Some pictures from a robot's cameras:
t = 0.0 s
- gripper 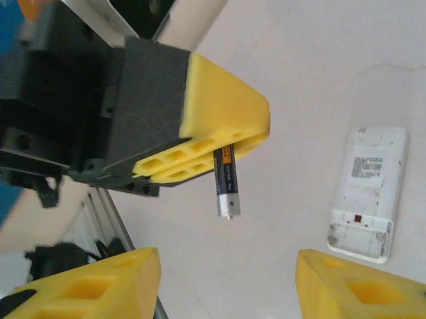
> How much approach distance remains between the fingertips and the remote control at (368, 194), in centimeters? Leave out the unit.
14.3
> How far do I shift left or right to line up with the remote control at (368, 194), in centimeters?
12.8 to the right
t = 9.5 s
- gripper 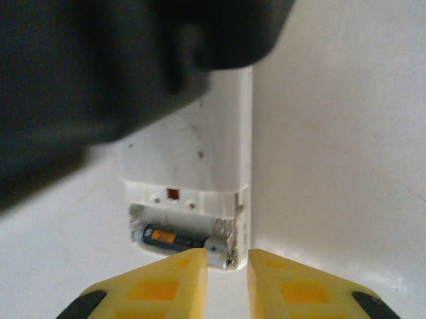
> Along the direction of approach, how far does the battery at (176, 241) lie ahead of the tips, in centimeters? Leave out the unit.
2.0
